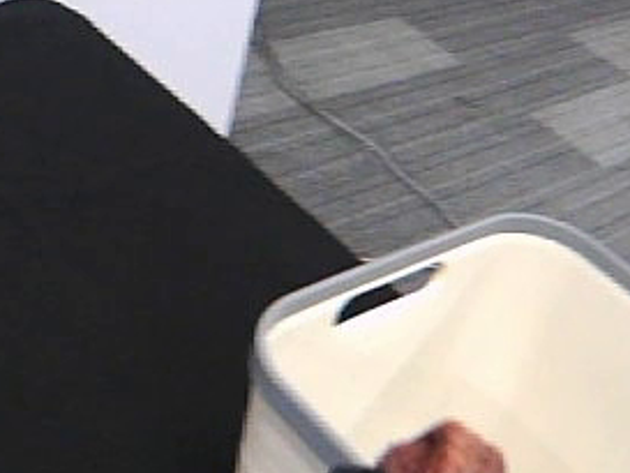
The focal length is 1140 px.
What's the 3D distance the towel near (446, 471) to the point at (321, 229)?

They're about 878 mm apart.

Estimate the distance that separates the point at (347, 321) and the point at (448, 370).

Best guess: 147 mm.

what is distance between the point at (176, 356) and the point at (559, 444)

Approximately 278 mm.

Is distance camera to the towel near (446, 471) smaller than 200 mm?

Yep

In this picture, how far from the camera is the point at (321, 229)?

The point at (321, 229) sits about 988 mm away.

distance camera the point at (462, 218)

Roughly 2473 mm.

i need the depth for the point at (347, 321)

About 629 mm from the camera.

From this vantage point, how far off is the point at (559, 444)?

747 mm, roughly.

